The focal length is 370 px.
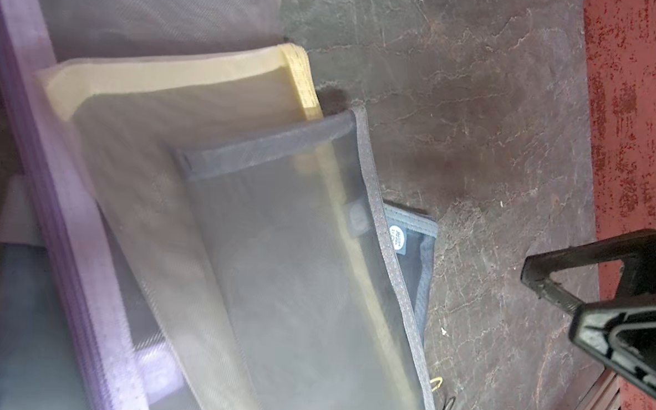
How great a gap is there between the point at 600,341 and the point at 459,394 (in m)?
0.19

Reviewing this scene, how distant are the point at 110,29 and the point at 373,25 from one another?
155mm

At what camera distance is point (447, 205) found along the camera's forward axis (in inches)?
11.62

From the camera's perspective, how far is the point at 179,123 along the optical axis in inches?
6.26

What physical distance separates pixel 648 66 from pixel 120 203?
664mm

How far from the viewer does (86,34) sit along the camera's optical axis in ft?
0.54

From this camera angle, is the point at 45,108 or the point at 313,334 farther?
the point at 313,334

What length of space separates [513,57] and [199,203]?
1.159 ft

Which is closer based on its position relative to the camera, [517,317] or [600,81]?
[517,317]

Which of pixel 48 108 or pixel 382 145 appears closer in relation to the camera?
pixel 48 108

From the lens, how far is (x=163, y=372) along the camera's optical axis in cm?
14.5

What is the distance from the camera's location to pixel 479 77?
0.34m

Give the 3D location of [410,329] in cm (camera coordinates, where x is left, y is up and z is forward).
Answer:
(-5.4, -7.6, 23.1)

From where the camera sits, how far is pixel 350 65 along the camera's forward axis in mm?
246

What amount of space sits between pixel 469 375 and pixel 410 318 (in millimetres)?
117

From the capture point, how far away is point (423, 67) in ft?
0.95

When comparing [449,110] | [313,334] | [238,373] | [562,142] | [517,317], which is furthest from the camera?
[562,142]

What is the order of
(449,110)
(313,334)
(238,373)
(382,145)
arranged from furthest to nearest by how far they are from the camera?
(449,110) > (382,145) > (313,334) > (238,373)

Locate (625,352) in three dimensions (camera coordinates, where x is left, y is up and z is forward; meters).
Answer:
(-0.114, -0.053, 0.124)

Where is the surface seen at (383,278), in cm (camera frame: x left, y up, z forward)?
(-3.6, -4.4, 22.8)

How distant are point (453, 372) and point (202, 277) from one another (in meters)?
0.22

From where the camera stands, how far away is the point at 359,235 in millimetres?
219

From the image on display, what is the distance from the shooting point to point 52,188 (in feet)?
0.44
